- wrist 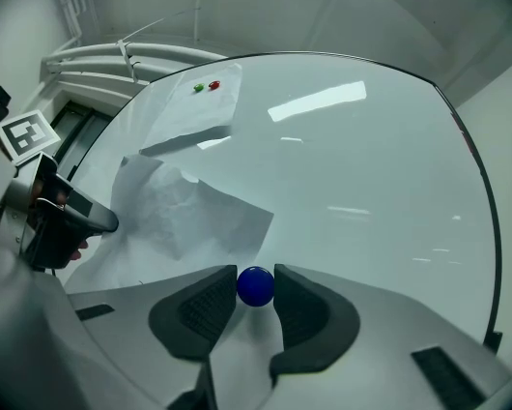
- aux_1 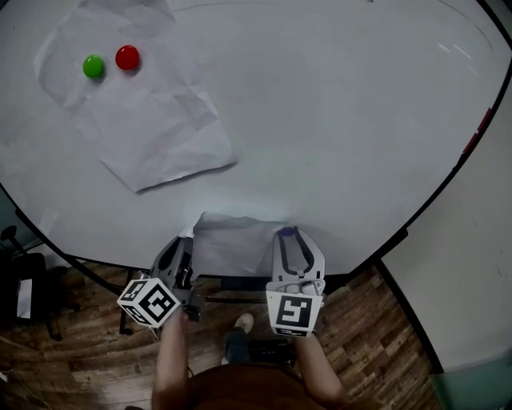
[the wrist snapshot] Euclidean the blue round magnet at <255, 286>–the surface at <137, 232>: 16.5 cm
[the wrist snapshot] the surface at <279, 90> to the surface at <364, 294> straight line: 30.2 cm
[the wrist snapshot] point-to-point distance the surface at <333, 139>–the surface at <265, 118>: 10.3 cm
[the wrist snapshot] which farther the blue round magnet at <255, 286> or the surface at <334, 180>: the surface at <334, 180>
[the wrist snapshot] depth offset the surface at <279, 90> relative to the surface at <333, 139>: 6.3 cm
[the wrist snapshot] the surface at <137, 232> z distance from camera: 16.1 cm
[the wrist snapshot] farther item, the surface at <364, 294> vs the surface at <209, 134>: the surface at <209, 134>
